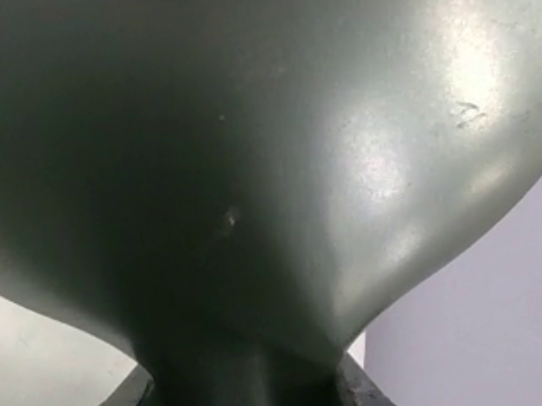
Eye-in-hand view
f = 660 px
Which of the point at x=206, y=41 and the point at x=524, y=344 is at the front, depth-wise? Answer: The point at x=206, y=41, I think.
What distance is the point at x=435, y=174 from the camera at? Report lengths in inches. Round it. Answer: About 4 in from the camera.
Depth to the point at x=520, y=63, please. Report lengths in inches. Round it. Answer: Roughly 4 in from the viewpoint.
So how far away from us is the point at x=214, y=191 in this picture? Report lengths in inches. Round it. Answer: Roughly 4 in from the viewpoint.
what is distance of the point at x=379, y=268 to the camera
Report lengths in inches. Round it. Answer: Looks like 4 in.
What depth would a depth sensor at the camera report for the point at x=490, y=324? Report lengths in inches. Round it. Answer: It's about 32 in away.
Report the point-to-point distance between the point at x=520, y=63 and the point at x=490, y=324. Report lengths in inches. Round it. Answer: That's roughly 30 in.
